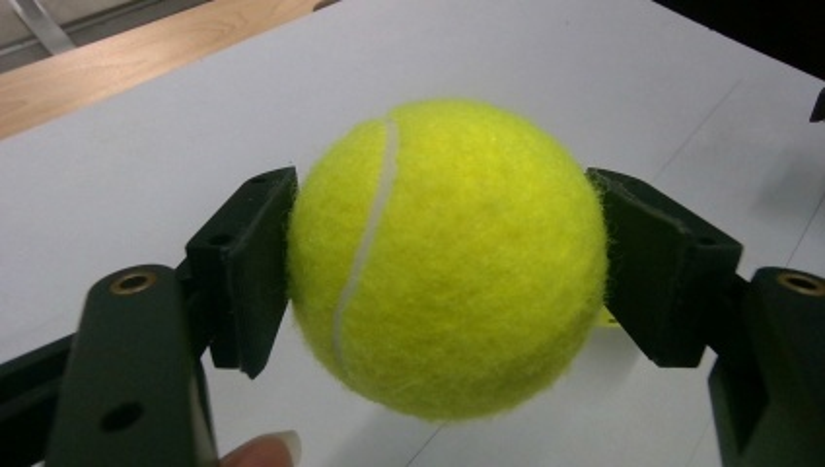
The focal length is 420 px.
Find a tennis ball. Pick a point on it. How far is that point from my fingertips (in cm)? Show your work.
Where the fingertips would meet: at (431, 215), depth ≈ 10.8 cm
Tennis ball: at (448, 240), depth ≈ 7.4 cm
Forward = object depth - fingertip depth = 7.4 - 10.8 = -3.4 cm
Right of the fingertips ≈ 0.2 cm
Down from the fingertips ≈ 0.6 cm
Straight-line distance = √(forward² + right² + down²) = √((-3.4)² + 0.2² + 0.6²) = 3.5 cm
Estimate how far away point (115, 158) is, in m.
0.258
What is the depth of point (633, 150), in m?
0.308
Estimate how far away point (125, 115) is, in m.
0.279
